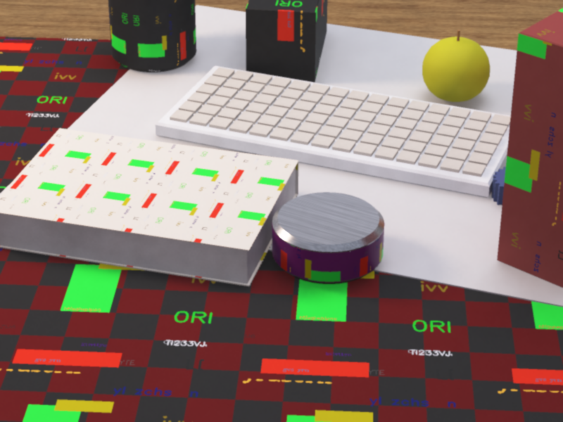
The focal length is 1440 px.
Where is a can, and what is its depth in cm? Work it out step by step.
Pixel: (328, 238)
Edges: (272, 238), (383, 238)
Size in the image = 383 - 272 = 111 px
Physical size ≈ 8.3 cm
Distance from the camera = focal length * physical size / size in the image = 1440 * 8.3 / 111 = 107.7 cm
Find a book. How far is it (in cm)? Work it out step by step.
Pixel: (148, 205)
Edges: (7, 187), (272, 223)
Size in the image = sqrt((272 - 7)^2 + (223 - 187)^2) = 267 px
Physical size ≈ 21.1 cm
Distance from the camera = focal length * physical size / size in the image = 1440 * 21.1 / 267 = 113.8 cm
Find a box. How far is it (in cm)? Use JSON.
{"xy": [286, 37], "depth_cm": 134.8}
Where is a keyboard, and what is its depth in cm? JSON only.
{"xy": [343, 129], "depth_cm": 125.8}
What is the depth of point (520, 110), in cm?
103.1
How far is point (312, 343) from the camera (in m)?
1.01
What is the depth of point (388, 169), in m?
1.20
